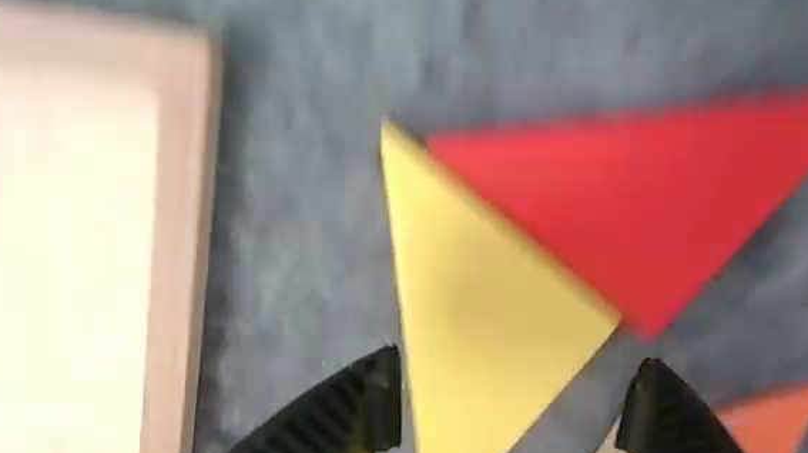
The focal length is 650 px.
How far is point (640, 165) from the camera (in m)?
0.142
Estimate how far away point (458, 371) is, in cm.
14.8
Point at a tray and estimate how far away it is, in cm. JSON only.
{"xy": [178, 282], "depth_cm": 14.6}
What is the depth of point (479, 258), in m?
0.145
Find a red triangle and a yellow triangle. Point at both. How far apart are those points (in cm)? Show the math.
Red triangle: pixel (650, 202), depth: about 14.3 cm
Yellow triangle: pixel (480, 308), depth: about 14.6 cm
Gap in the image plane: about 4.4 cm
Depth gap = 14.6 - 14.3 = 0.3 cm
Total distance = sqrt(gap in the image plane^2 + depth gap^2) = sqrt(4.4^2 + 0.3^2) = 4.4 cm
